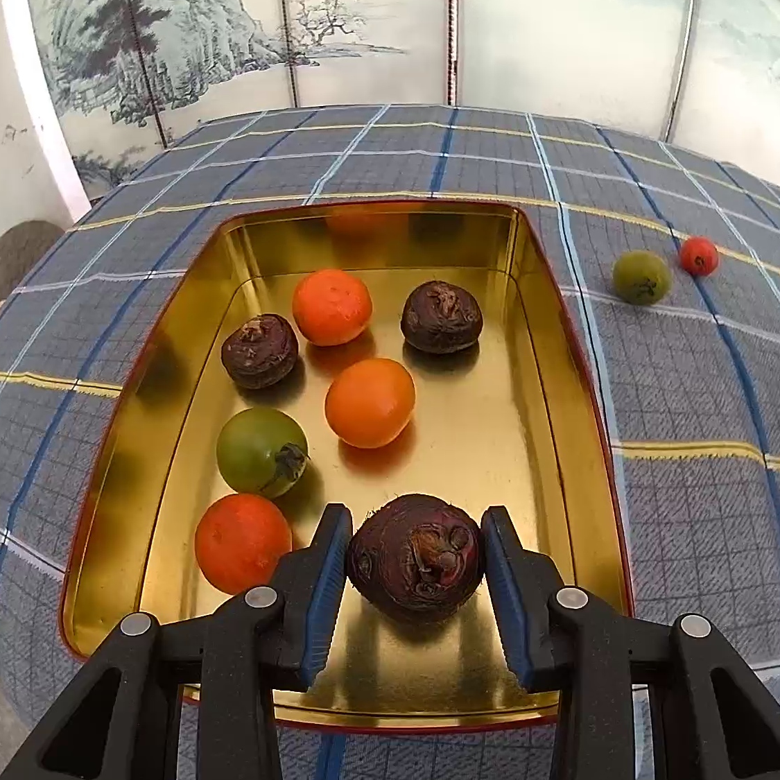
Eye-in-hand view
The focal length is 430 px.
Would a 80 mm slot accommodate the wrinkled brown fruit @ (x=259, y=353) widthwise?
yep
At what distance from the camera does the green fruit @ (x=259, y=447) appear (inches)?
Approximately 5.8 in.
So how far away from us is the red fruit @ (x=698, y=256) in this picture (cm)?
It's roughly 24.9 cm from the lens.
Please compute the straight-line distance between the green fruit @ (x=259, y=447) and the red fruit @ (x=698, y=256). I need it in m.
Somewhere around 0.311 m.
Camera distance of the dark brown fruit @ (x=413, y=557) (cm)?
It's about 9.7 cm away.
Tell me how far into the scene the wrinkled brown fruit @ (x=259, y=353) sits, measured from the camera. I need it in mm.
Approximately 190 mm.
